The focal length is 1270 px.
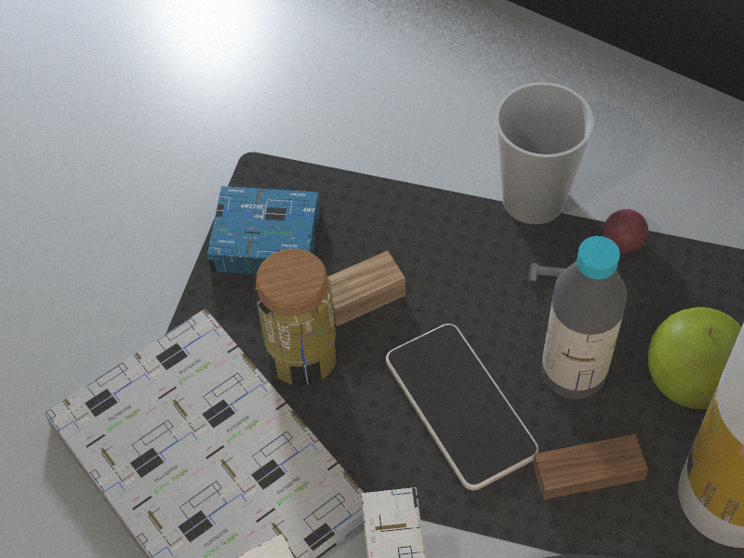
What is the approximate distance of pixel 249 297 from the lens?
3.697ft

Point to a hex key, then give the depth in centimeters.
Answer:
(541, 271), 112.6 centimeters

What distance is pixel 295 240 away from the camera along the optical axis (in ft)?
3.69

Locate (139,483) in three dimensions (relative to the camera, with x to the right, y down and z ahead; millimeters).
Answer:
(-184, 162, 1006)

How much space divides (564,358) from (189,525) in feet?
1.06

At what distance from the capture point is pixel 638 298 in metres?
1.11

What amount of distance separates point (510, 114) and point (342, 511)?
37.8 centimetres

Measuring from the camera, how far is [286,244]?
1124 mm

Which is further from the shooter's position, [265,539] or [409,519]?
[265,539]

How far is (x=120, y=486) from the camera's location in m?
1.00

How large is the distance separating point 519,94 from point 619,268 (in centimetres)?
17.9

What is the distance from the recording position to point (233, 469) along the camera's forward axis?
101.0 cm

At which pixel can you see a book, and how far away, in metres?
(205, 452), 1.019 metres

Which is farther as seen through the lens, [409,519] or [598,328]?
[598,328]

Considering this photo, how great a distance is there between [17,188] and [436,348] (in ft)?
1.42

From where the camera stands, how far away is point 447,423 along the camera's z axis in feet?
3.42

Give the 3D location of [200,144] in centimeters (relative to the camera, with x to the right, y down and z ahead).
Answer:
(-16.5, -13.0, 122.6)

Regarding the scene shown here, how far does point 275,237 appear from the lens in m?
1.13

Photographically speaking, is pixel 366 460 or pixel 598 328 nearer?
pixel 598 328
